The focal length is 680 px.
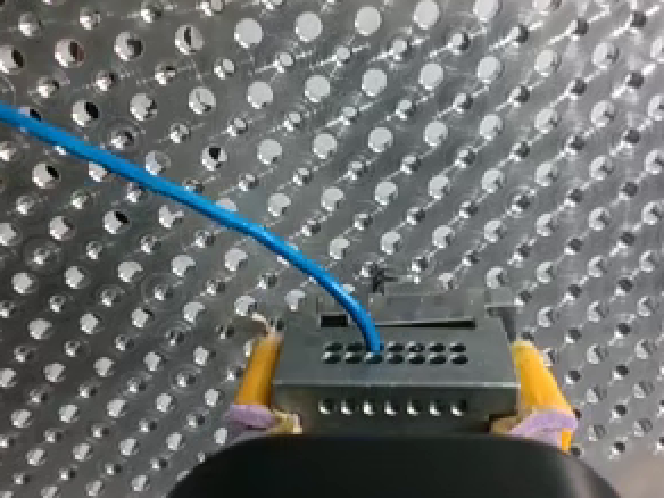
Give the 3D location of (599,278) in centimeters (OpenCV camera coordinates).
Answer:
(10.6, 1.2, 26.4)

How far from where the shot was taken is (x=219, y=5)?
231 mm

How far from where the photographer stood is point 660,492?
0.30 metres

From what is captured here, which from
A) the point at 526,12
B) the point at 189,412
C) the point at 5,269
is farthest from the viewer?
the point at 189,412

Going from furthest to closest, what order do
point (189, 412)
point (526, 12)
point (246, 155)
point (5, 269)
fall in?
point (189, 412)
point (5, 269)
point (246, 155)
point (526, 12)

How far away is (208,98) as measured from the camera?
243 mm

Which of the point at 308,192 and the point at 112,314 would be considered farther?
the point at 112,314

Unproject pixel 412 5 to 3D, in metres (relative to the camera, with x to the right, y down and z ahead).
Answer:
(0.027, -0.081, 0.229)

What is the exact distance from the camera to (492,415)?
125 millimetres

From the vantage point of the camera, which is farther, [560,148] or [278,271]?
[278,271]

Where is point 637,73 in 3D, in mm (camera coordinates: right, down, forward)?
(107, -62, 235)

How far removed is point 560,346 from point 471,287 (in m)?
0.05

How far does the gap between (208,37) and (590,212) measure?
0.498 feet

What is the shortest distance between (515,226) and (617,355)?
7.5 cm

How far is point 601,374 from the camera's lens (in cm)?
28.1

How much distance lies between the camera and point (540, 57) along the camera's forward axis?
234 millimetres

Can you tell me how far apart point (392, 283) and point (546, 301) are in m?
0.06

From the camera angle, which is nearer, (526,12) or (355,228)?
(526,12)

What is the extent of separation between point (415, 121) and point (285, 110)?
0.151 ft

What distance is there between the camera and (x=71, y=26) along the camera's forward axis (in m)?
0.23

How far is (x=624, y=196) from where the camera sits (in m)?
0.25

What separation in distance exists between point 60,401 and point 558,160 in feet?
0.73

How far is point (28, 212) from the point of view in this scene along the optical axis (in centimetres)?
26.2
